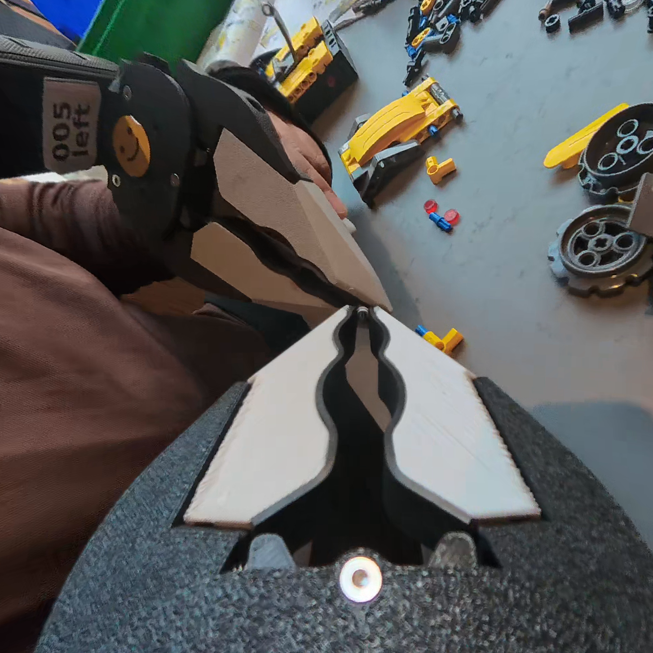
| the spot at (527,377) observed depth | 15.1 cm |
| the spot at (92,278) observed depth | 34.7 cm |
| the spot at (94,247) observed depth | 38.0 cm |
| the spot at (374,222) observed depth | 24.6 cm |
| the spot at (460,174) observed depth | 21.2 cm |
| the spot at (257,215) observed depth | 16.3 cm |
